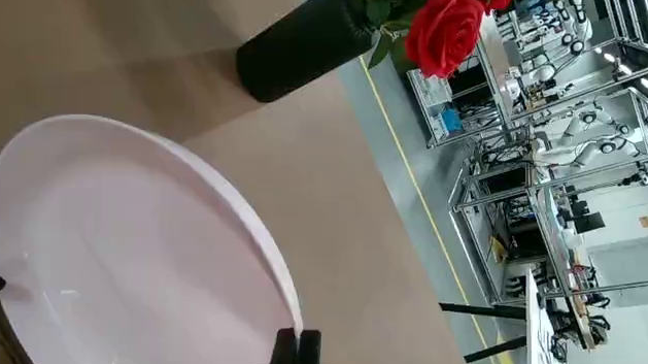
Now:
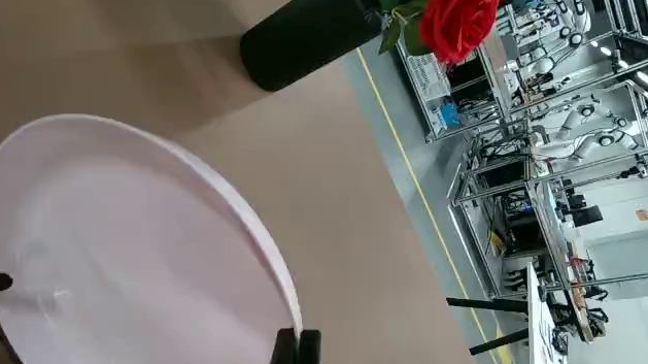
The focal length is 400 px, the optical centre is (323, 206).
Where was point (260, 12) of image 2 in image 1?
[256, 26]
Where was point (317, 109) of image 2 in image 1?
[312, 119]
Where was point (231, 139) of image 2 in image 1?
[225, 149]
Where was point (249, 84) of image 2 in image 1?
[245, 96]
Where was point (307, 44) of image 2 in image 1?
[300, 58]
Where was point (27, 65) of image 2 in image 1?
[30, 82]
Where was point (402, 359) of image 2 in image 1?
out of view
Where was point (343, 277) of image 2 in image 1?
[335, 283]
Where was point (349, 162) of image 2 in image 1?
[344, 170]
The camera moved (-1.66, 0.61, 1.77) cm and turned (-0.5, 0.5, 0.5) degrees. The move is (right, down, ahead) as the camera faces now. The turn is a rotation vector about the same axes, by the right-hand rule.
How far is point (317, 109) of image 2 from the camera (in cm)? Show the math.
Match in image 1: (312, 119)
Lens distortion: small
With the camera's turn undone = (312, 119) rotated by (0.5, -0.5, -0.5) degrees = (308, 115)
Shift in x = 308 - 317 = -9 px, too small to triangulate
Depth by eye ≈ 69.9 cm
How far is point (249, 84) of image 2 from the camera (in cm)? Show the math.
Match in image 1: (245, 96)
Lens distortion: small
With the camera's turn undone = (245, 96) rotated by (0.5, -0.5, -0.5) degrees = (240, 93)
Shift in x = 240 - 249 = -9 px, too small to triangulate
Depth by eye ≈ 56.2 cm
